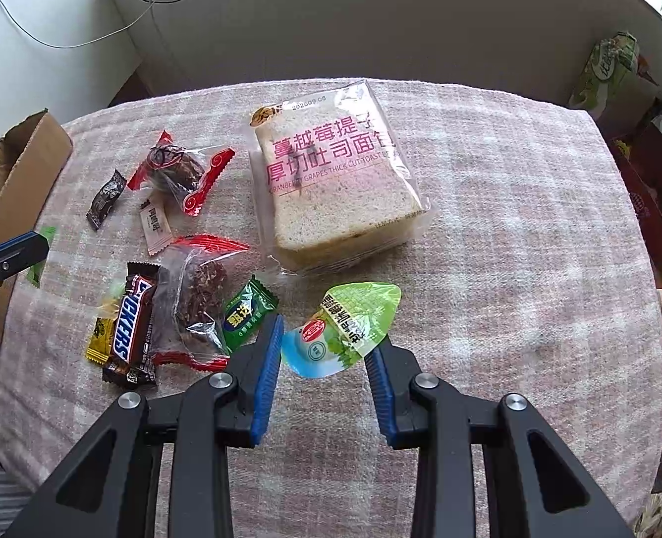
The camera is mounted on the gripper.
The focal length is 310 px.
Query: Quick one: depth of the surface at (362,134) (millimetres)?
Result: 158 mm.
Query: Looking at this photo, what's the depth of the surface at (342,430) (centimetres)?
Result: 14.2 cm.
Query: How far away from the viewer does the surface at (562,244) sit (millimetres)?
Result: 172 mm.
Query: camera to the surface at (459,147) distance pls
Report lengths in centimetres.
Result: 20.4 cm.
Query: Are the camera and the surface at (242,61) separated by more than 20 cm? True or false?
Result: True.
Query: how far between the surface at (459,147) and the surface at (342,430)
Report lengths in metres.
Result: 0.206 m.
